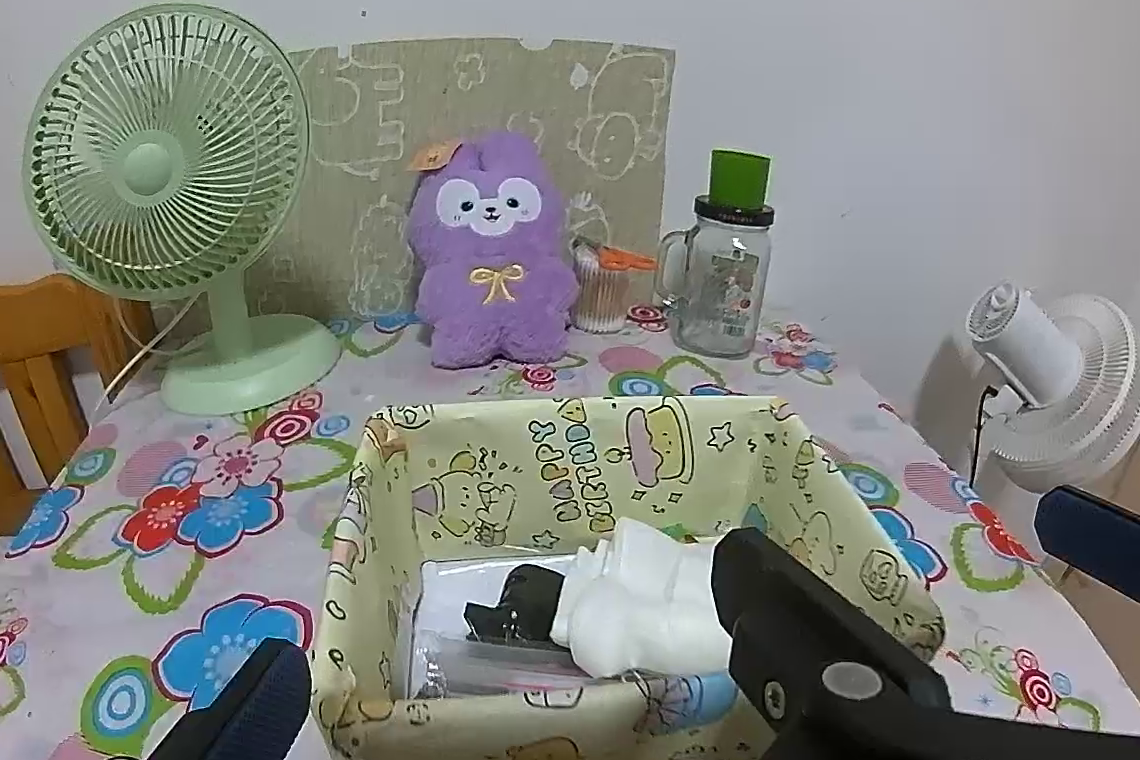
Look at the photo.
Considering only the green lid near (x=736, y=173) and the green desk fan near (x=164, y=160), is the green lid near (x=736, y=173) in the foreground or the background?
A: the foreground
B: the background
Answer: B
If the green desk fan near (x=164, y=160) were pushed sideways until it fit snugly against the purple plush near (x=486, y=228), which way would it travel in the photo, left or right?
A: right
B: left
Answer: A
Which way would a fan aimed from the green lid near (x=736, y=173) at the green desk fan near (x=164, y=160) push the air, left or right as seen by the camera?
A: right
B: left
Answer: B
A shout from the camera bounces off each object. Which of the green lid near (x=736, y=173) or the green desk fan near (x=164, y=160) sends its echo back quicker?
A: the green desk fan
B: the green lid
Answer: A
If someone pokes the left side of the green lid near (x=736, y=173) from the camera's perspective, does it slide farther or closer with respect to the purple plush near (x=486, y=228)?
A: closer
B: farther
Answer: B
